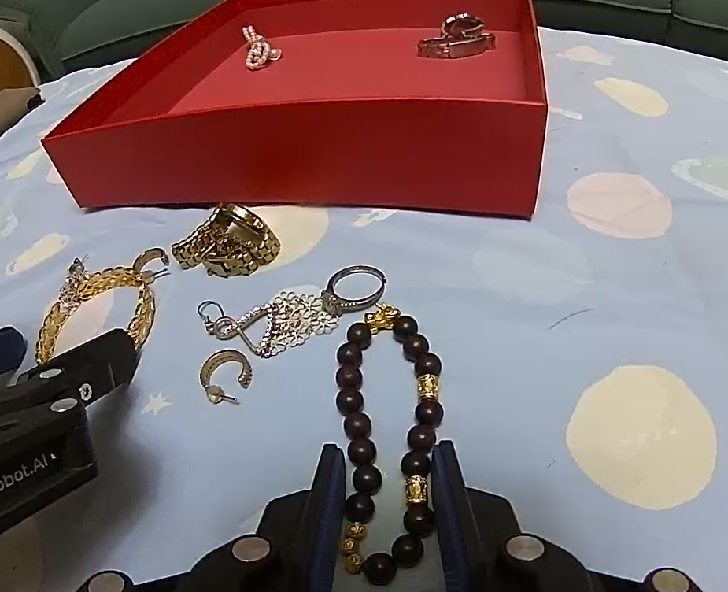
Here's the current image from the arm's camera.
<question>the depth at the red box @ [304, 158] (cm)?</question>
<answer>18.5 cm.</answer>
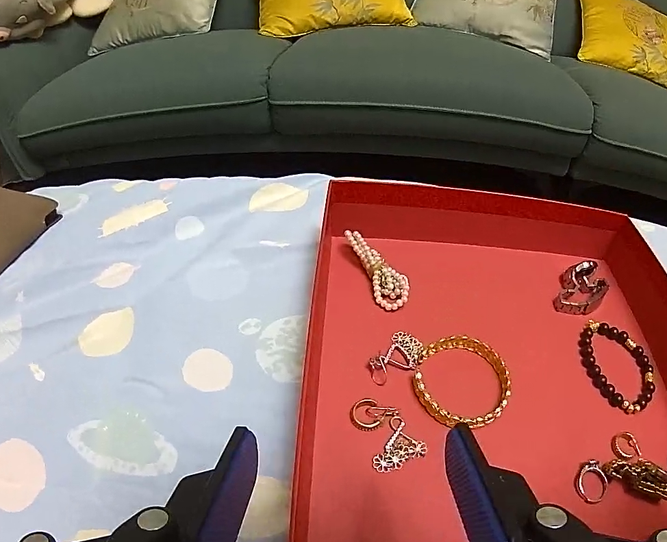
<question>the depth at the red tray @ [487, 207] (cm)?</question>
<answer>29.6 cm.</answer>
